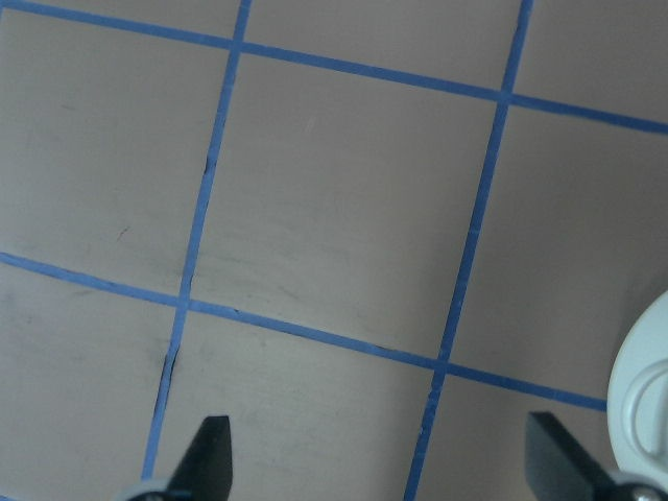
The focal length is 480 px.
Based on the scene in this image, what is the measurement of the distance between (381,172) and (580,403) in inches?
10.11

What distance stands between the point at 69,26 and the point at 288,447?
431mm

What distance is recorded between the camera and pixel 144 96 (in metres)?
0.435

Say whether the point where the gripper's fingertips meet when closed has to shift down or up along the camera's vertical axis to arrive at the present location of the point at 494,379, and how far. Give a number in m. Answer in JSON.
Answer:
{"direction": "down", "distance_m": 0.052}

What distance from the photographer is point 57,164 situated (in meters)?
0.443

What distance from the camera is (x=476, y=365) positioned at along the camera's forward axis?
1.353ft

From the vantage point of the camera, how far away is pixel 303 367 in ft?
1.395

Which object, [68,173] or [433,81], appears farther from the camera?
[68,173]

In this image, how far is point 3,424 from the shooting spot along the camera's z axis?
45.1 cm

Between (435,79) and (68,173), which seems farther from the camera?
(68,173)

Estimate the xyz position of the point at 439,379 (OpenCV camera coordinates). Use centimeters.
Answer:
(8.7, 11.2, 41.5)

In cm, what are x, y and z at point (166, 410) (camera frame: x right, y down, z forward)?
(-15.6, 14.6, 43.7)

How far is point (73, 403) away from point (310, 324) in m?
0.234

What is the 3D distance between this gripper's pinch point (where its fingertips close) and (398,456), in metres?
0.288

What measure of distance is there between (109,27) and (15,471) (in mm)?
422

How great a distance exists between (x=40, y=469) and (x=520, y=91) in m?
0.551

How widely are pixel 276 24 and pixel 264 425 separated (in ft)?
1.162

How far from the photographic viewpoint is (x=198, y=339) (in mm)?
433

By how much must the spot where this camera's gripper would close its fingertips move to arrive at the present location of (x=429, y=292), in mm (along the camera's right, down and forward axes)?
(66, -21, 255)

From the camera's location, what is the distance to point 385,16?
16.37 inches

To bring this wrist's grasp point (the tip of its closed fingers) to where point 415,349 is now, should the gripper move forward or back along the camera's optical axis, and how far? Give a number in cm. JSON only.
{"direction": "forward", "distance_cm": 25.6}

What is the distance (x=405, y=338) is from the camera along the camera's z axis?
1.369ft

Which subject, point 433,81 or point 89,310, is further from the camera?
point 89,310

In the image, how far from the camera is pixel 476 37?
41.0 centimetres

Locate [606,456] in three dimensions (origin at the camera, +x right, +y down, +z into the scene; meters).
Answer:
(0.224, 0.173, 0.402)
